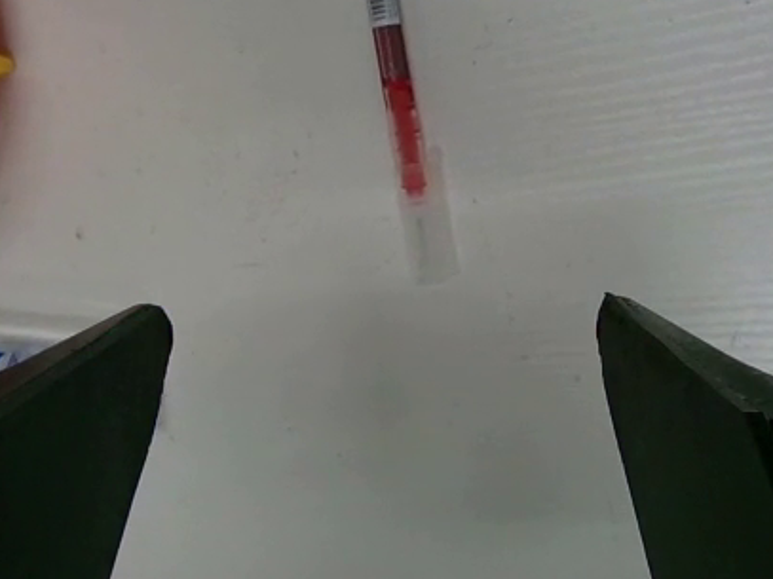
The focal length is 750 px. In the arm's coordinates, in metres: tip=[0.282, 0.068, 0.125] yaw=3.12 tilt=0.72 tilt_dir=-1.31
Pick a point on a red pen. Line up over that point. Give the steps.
Red pen: at (424, 204)
Going straight down, the gripper lands at: (470, 218)
Gap right in the image ≈ -0.015 m
Gap up in the image ≈ 0.005 m
Image right, in the arm's axes = (cos(yaw), sin(yaw)) = (cos(3.12), sin(3.12)) = (-1.000, 0.022)
Image up, in the arm's axes = (-sin(yaw), cos(yaw)) = (-0.022, -1.000)
Move = gap right · image right + gap up · image up = -0.015 · (-1.000, 0.022) + 0.005 · (-0.022, -1.000) = (0.015, -0.005) m
New position = tip + move = (0.282, 0.068) + (0.015, -0.005) = (0.297, 0.063) m
Length of the move = √(0.015² + (-0.005)²) = 0.016 m
Lined up before the move (within 0.02 m)? 0.016 < 0.02, so yes
